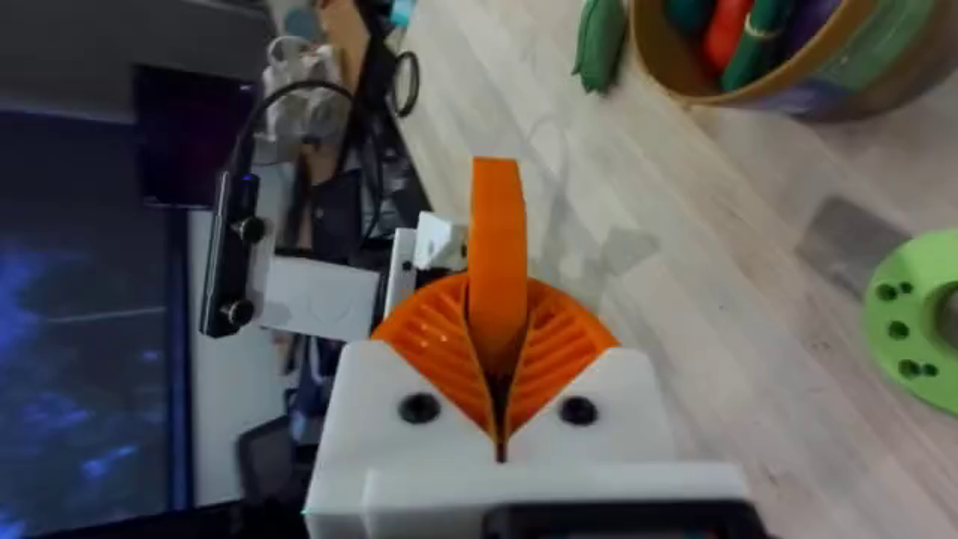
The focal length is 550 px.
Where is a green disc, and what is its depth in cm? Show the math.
Location: (913, 283)
Endpoints: (910, 241), (910, 391)
Apparent size = 391 - 241 = 150 px
True size ≈ 7.2 cm
Depth = focal length * true size / apparent size = 550 * 7.2 / 150 = 26.4 cm
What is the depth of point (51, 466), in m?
1.957
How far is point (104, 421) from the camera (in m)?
2.075
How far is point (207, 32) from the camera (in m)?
2.736
